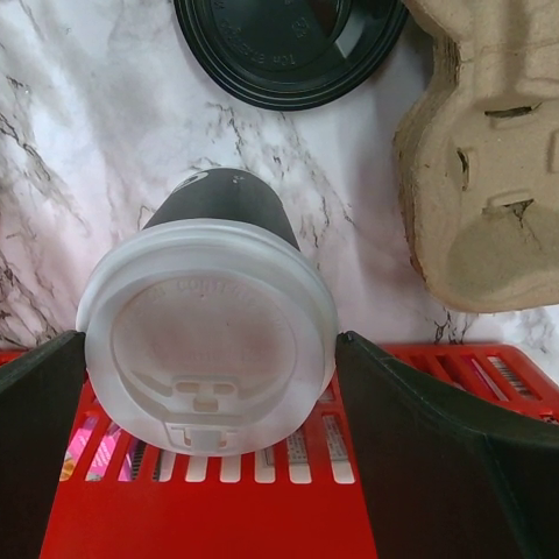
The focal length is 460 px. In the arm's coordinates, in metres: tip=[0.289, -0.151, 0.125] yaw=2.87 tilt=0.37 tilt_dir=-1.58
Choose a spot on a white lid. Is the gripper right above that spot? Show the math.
White lid: at (207, 317)
Where the gripper would land: (210, 342)
Offset right in the picture ≈ -0.001 m
Offset up in the picture ≈ 0.010 m
Picture right, in the arm's axes = (cos(yaw), sin(yaw)) = (cos(2.87), sin(2.87)) = (-0.963, 0.268)
Picture up, in the arm's axes = (-sin(yaw), cos(yaw)) = (-0.268, -0.963)
Move = offset right × picture right + offset up × picture up = -0.001 × (-0.963, 0.268) + 0.010 × (-0.268, -0.963) = (-0.002, -0.010) m
Goal = tip + move = (0.289, -0.151) + (-0.002, -0.010) = (0.287, -0.161) m
Length of the move = √((-0.002)² + (-0.010)²) = 0.010 m
Lined up (within 0.02 m)? 0.010 < 0.02, so yes
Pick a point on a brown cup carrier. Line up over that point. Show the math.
Brown cup carrier: at (497, 144)
Where the gripper would land: (210, 342)
Offset right in the picture ≈ 0.115 m
Offset up in the picture ≈ 0.045 m
Picture right, in the arm's axes = (cos(yaw), sin(yaw)) = (cos(2.87), sin(2.87)) = (-0.963, 0.268)
Picture up, in the arm's axes = (-sin(yaw), cos(yaw)) = (-0.268, -0.963)
Move = offset right × picture right + offset up × picture up = 0.115 × (-0.963, 0.268) + 0.045 × (-0.268, -0.963) = (-0.123, -0.013) m
Goal = tip + move = (0.289, -0.151) + (-0.123, -0.013) = (0.166, -0.164) m
Length of the move = √((-0.123)² + (-0.013)²) = 0.124 m
Lined up before the move (within 0.02 m)? 0.124 ≥ 0.02, so no
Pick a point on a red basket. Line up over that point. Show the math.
Red basket: at (288, 500)
Where the gripper would land: (210, 342)
Offset right in the picture ≈ 0.029 m
Offset up in the picture ≈ -0.075 m
Picture right, in the arm's axes = (cos(yaw), sin(yaw)) = (cos(2.87), sin(2.87)) = (-0.963, 0.268)
Picture up, in the arm's axes = (-sin(yaw), cos(yaw)) = (-0.268, -0.963)
Move = offset right × picture right + offset up × picture up = 0.029 × (-0.963, 0.268) + (-0.075) × (-0.268, -0.963) = (-0.008, 0.080) m
Goal = tip + move = (0.289, -0.151) + (-0.008, 0.080) = (0.281, -0.071) m
Length of the move = √((-0.008)² + 0.080²) = 0.080 m
Lined up before the move (within 0.02 m)? 0.080 ≥ 0.02, so no
